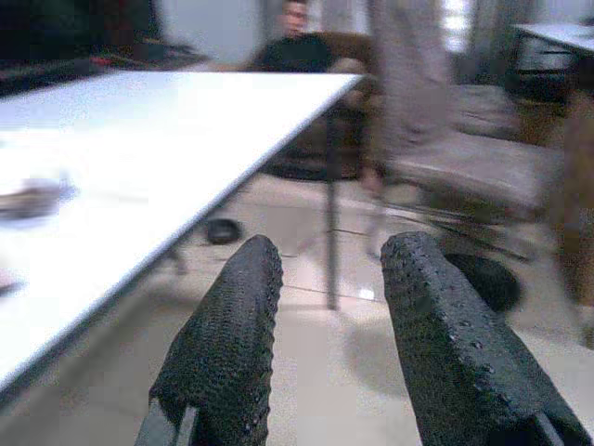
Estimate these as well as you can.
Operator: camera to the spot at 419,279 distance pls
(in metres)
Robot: 0.079 metres, roughly.
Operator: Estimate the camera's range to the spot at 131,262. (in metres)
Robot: 0.322 metres or so.
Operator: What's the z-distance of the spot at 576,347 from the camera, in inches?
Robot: Looks like 40.6 inches.
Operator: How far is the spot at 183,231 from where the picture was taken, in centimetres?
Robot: That's 36.9 centimetres.
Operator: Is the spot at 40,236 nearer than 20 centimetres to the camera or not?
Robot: no
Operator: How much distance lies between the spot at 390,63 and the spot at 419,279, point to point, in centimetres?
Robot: It comes to 116.9 centimetres.
